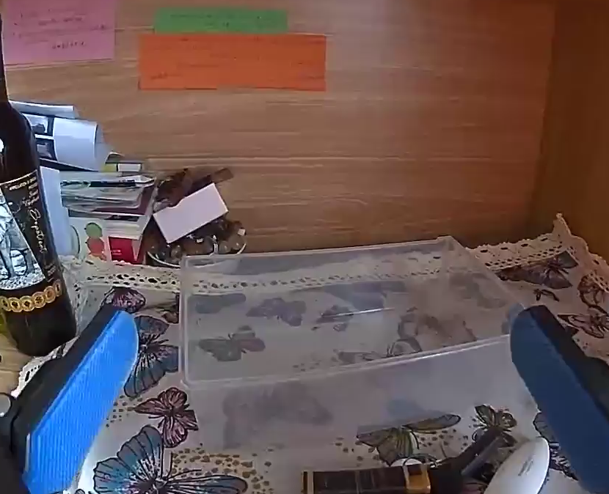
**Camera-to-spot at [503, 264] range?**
The spot at [503, 264] sits about 51.8 centimeters away.

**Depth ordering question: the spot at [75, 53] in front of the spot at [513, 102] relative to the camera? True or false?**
True.

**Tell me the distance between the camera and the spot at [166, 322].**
That's 40.1 centimeters.

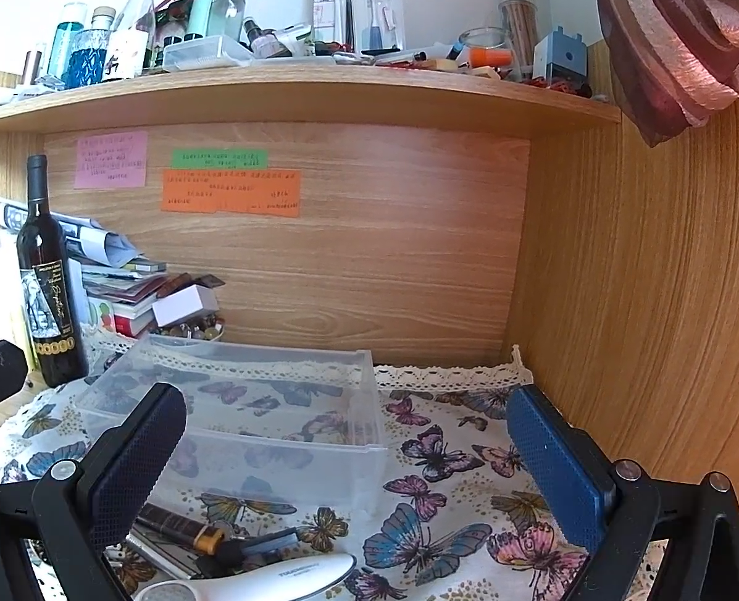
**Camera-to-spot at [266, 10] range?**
The spot at [266, 10] sits about 42.1 centimeters away.

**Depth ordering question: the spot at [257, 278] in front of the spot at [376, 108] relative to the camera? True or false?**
False.

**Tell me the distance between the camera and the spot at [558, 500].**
That's 7.4 centimeters.

